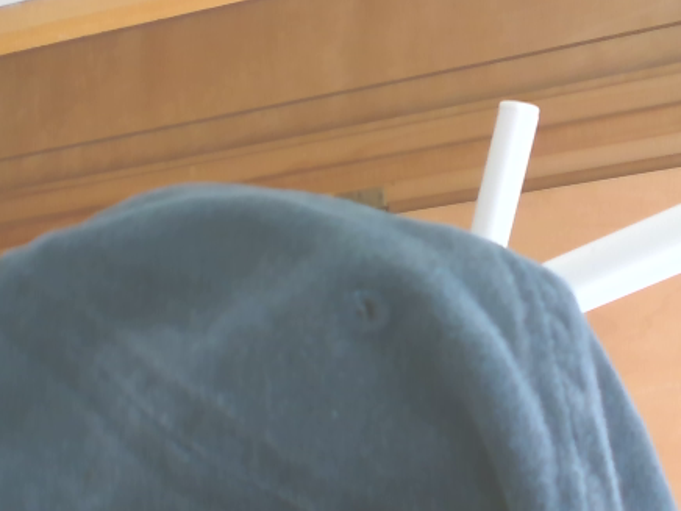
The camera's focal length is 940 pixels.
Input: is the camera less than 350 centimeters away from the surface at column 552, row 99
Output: Yes.
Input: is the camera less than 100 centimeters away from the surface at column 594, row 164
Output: No.
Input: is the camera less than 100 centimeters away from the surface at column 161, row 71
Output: No.
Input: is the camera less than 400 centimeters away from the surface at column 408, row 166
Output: Yes.
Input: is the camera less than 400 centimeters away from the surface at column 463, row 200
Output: Yes.
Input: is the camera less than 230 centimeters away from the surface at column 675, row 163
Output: Yes.
